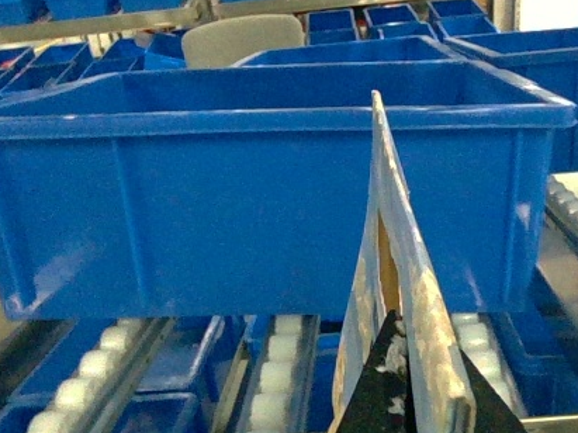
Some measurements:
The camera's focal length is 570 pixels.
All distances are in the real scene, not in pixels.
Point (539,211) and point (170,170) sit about 281 millimetres from each other.
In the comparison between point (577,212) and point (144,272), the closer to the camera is point (144,272).
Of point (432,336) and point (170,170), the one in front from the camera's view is point (432,336).
